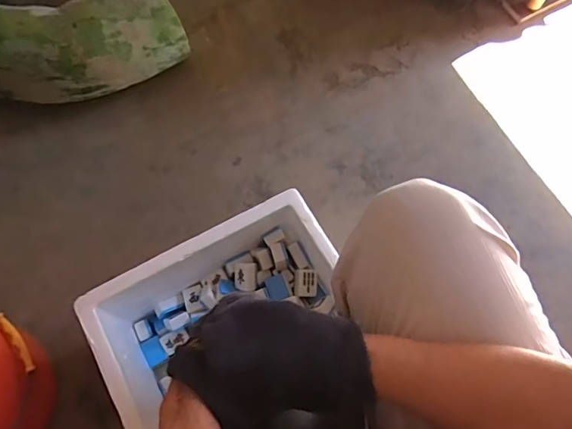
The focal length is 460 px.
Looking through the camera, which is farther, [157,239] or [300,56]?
[300,56]

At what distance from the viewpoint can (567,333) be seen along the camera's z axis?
2.589 ft

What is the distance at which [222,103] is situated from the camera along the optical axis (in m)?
0.922

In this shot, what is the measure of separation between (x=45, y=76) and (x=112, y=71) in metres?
0.105

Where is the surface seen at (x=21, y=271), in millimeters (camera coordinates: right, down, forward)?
(-450, 98, 814)

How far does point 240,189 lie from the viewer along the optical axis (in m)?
0.861

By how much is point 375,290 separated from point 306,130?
0.550 metres

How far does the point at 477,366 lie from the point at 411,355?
48 millimetres

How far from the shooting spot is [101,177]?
867mm

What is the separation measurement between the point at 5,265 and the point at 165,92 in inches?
16.63

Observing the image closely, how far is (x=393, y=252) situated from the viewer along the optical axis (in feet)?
1.279

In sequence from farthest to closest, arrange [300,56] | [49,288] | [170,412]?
[300,56]
[49,288]
[170,412]

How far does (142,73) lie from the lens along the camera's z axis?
848mm

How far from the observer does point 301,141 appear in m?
0.898

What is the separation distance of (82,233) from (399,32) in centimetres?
75.7

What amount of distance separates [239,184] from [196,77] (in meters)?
0.247

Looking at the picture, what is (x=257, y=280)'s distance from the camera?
69.5 cm

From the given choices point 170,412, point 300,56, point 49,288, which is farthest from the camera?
point 300,56

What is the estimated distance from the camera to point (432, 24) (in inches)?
39.40

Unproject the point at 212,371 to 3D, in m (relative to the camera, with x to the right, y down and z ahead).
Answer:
(-0.059, 0.126, 0.374)

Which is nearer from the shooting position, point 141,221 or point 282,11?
point 141,221

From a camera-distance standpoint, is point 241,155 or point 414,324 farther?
point 241,155

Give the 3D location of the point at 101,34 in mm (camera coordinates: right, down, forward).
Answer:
(-304, -297, 779)
